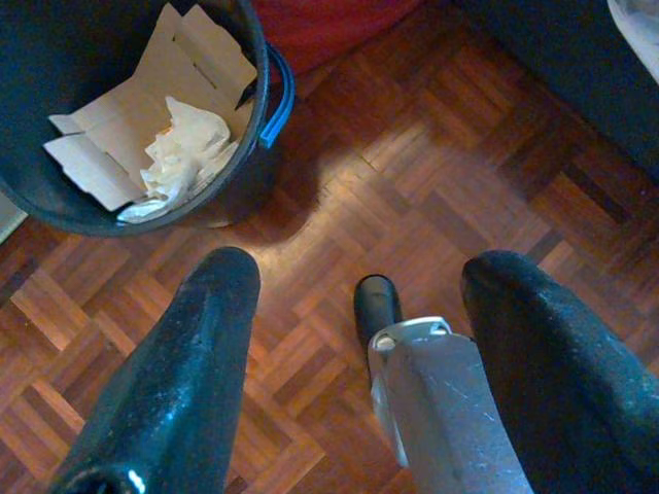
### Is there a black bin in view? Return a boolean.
True

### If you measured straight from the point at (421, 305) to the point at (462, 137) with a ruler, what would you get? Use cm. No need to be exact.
27

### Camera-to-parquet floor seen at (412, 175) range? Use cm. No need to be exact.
64

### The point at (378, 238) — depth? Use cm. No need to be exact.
64

